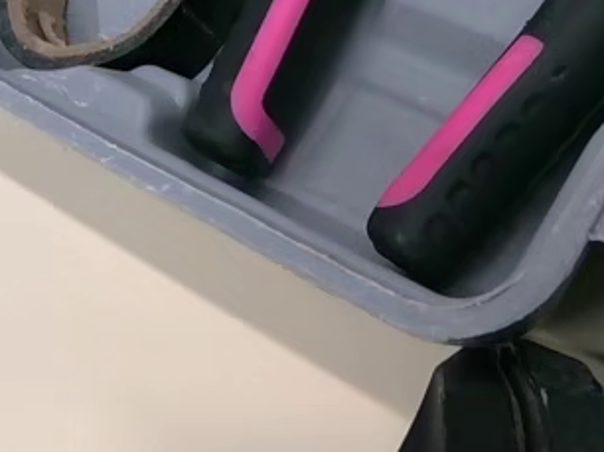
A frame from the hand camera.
In this picture, how far from the camera is the spot at pixel 348,97? Reply in plain English. Close to 111 millimetres.
Give me the range from the camera to the spot at pixel 151,182. Reply in plain English. That's 104 millimetres.
what is distance of the pliers at 516,129 to the camera
Reply in plain English. 89 millimetres, roughly.
distance camera the spot at pixel 93,332
Reply in plain English. About 121 millimetres.
how far the spot at pixel 151,182 from the pliers at 516,129
Reply in plain English. That's roughly 46 millimetres.
Camera distance of the spot at pixel 190,451? Reply in plain English. About 109 millimetres.
I need the actual distance from the spot at pixel 348,97 to the spot at pixel 111,176, not the on-screen one. Reply in plain English. Around 43 millimetres.
